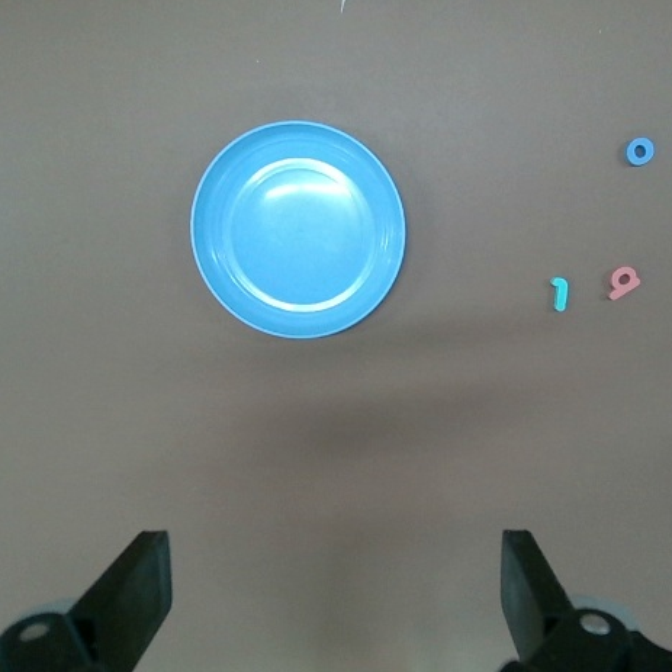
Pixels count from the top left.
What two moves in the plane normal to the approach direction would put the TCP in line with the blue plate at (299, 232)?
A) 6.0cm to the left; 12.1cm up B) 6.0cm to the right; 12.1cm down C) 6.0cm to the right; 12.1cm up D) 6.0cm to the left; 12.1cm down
A)
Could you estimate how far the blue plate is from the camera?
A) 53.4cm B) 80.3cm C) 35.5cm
A)
